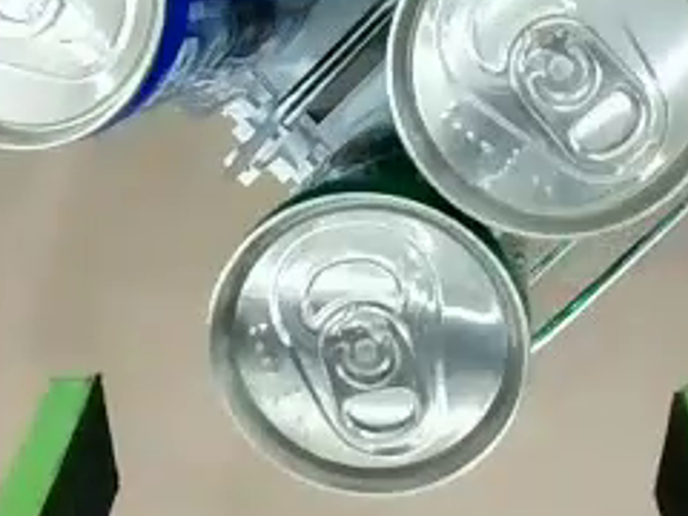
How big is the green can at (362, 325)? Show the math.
Actual size ~ 5.2 cm
Edge pixels: (263, 224), (483, 450)
Size in the image = sqrt((483 - 263)**2 + (450 - 224)**2) = 315 px
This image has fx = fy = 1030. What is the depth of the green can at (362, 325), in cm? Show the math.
Depth = focal length * actual size / size in the image = 1030 * 5.2 / 315 = 17.0 cm
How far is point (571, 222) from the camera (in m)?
0.155
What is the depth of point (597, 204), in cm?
15.4
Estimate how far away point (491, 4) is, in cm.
15.0
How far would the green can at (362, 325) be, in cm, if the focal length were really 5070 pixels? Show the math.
Depth = focal length * actual size / size in the image = 5070 * 5.2 / 315 = 83.7 cm
